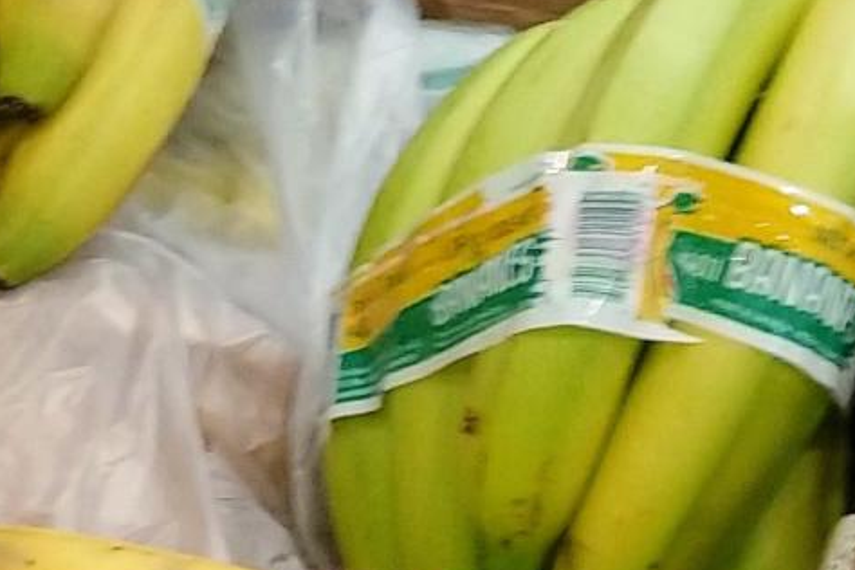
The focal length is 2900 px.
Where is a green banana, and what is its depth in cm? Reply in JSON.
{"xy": [745, 395], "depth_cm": 71.1}
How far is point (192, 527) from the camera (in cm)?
81.1
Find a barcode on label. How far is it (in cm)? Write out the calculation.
Location: (606, 244)
Opposite edges: (597, 296), (615, 190)
Span in the image = sqrt((615 - 597)**2 + (296 - 190)**2) = 108 px
Real span ~ 2.7 cm
Depth = focal length * real span / span in the image = 2900 * 2.7 / 108 = 72.5 cm
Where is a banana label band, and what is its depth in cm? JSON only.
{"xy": [617, 269], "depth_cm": 72.0}
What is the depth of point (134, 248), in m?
0.892
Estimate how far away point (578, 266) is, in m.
0.723
